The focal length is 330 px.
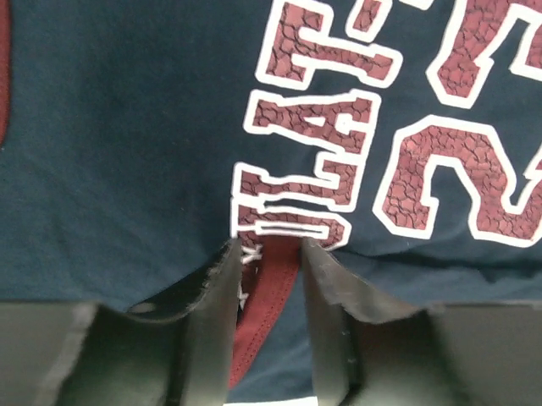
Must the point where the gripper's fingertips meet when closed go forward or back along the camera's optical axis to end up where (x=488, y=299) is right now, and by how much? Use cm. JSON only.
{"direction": "forward", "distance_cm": 4.2}

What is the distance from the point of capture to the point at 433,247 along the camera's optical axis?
0.171 metres

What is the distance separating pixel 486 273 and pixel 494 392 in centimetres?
18.8

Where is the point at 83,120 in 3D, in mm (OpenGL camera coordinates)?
(-65, 29, -112)

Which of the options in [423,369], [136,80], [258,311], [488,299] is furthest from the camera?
[488,299]

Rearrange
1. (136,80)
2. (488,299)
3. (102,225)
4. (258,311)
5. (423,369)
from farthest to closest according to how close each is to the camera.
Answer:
(488,299)
(258,311)
(102,225)
(136,80)
(423,369)

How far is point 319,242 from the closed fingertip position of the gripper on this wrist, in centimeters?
2.4

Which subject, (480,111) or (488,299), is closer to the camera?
(480,111)

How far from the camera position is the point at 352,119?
13.5 centimetres

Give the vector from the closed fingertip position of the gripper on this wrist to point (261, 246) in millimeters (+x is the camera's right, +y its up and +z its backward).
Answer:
(-4, -1, 0)

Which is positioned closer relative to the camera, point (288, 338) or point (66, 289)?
point (66, 289)

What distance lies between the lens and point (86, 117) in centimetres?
11.2

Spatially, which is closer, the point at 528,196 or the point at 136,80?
the point at 136,80

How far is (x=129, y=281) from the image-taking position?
144mm

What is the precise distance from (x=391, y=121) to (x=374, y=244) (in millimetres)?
59

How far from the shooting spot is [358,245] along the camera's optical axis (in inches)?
6.30

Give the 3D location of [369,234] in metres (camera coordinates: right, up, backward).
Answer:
(0.046, -0.014, -0.159)

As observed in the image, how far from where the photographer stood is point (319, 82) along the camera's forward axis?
0.124 meters

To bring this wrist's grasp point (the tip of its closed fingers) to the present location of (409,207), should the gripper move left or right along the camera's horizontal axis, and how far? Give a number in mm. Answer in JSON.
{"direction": "right", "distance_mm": 67}

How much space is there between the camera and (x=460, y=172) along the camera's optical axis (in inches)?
6.18

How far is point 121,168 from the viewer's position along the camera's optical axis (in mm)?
122

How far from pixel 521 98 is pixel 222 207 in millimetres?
141

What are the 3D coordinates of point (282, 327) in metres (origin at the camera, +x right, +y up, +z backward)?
(0.004, -0.062, -0.167)

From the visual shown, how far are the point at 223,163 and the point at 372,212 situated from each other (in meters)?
0.073

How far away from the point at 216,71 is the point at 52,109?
5.6 centimetres

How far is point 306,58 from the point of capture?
11.9 centimetres
